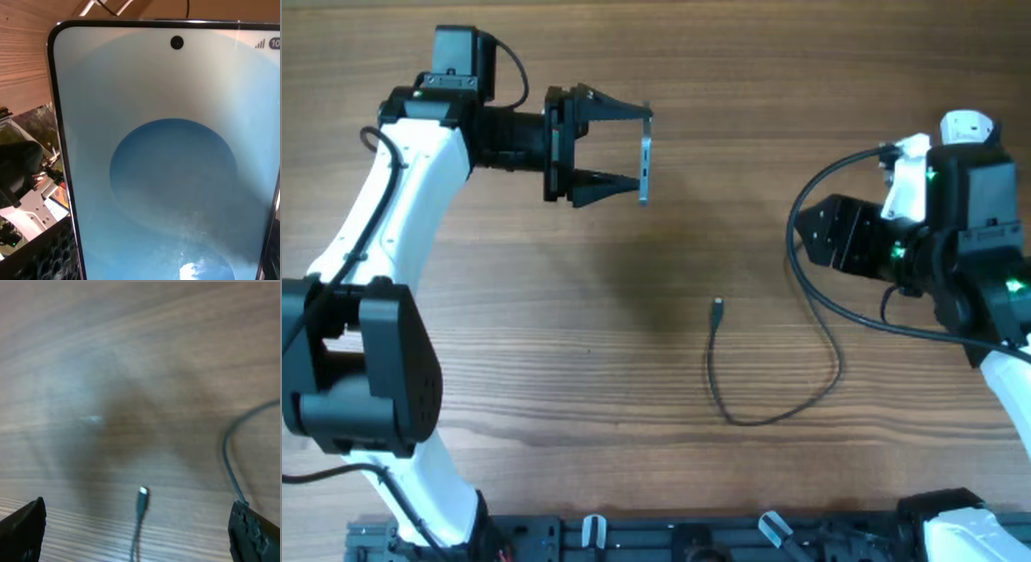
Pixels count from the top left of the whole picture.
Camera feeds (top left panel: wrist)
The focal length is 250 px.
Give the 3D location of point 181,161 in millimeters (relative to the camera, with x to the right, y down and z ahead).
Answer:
(13, 7, 77)

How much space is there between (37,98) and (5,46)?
1.046 feet

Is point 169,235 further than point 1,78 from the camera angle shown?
No

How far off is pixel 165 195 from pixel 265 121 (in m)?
0.039

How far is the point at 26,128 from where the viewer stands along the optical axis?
2.631m

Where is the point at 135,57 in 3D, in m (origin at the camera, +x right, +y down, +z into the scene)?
(-0.001, -0.023, 0.069)

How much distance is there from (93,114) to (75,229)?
1.64 inches

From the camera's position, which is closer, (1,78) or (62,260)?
(62,260)

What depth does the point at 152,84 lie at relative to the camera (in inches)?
2.79

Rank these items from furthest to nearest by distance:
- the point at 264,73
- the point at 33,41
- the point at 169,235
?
the point at 33,41 > the point at 169,235 > the point at 264,73

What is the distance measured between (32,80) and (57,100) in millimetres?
578

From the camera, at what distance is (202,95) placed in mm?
70

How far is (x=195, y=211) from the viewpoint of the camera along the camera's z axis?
0.267 ft

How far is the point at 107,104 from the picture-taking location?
7.4 centimetres

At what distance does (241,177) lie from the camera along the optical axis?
0.249 ft

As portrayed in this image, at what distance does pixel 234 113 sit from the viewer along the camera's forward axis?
70 mm

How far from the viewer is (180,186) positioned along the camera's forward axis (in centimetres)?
8.0
